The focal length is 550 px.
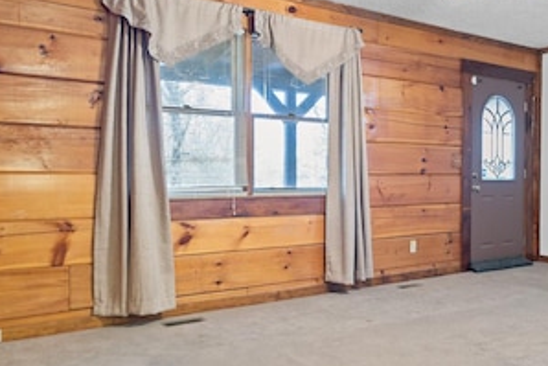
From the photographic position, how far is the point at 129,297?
3621 millimetres

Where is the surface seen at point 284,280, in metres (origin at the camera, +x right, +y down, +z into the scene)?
(0.10, 0.76, 4.33)

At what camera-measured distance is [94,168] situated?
3631 mm

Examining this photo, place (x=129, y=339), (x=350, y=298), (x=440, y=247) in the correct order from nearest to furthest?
1. (x=129, y=339)
2. (x=350, y=298)
3. (x=440, y=247)

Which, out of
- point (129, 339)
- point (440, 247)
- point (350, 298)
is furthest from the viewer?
point (440, 247)

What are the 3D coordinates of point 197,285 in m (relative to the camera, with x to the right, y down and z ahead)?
(-0.51, 0.72, 3.96)

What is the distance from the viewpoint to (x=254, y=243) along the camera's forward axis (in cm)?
418

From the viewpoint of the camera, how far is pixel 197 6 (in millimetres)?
3851

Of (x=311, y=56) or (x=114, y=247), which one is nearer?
(x=114, y=247)

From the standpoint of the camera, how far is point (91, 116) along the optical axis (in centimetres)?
363

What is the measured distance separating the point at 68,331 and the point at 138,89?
5.07 feet

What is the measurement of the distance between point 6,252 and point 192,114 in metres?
1.43

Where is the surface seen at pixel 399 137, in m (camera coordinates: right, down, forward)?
(1.15, -0.41, 4.87)

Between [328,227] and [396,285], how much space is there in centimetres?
87

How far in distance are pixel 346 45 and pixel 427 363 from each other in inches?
105

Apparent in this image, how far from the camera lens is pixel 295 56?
423 centimetres

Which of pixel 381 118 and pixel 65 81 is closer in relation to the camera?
pixel 65 81

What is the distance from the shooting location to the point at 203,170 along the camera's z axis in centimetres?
406

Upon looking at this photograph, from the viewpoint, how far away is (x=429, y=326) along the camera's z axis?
339cm

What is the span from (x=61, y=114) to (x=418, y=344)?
251 centimetres

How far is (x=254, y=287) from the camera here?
4.19 metres

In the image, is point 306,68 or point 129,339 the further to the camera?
point 306,68

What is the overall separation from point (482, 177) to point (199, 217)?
3.04 meters
